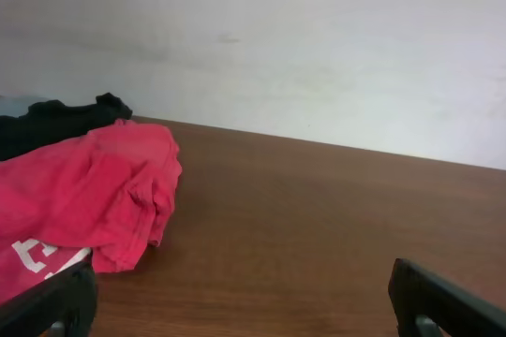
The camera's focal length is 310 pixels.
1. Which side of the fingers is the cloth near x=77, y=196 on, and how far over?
Left: 6.4 inches.
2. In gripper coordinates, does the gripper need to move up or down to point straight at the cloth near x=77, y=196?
Down.
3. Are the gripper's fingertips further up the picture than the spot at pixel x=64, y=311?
Yes.
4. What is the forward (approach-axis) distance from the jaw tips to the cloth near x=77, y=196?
Approximately 7.1 inches.
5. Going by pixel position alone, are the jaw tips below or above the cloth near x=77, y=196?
Below.
